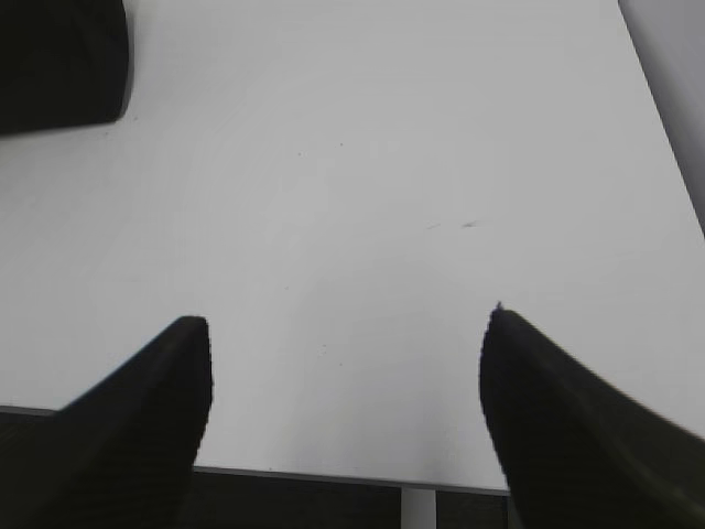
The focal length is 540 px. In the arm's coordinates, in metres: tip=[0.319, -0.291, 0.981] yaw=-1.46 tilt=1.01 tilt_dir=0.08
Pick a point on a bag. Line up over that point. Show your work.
Bag: pixel (62, 62)
Spot straight below the gripper: (328, 500)
Gap right in the image ≈ -0.193 m
Gap up in the image ≈ 0.284 m
Image right, in the arm's axes = (cos(yaw), sin(yaw)) = (cos(-1.46), sin(-1.46)) = (0.111, -0.994)
Image up, in the arm's axes = (-sin(yaw), cos(yaw)) = (0.994, 0.111)
Move = gap right · image right + gap up · image up = -0.193 · (0.111, -0.994) + 0.284 · (0.994, 0.111) = (0.261, 0.223) m
Target = tip + move = (0.319, -0.291) + (0.261, 0.223) = (0.580, -0.068) m
Distance to move = √(0.261² + 0.223²) = 0.343 m
Already lined up (within 0.02 m)? 0.343 ≥ 0.02, so no
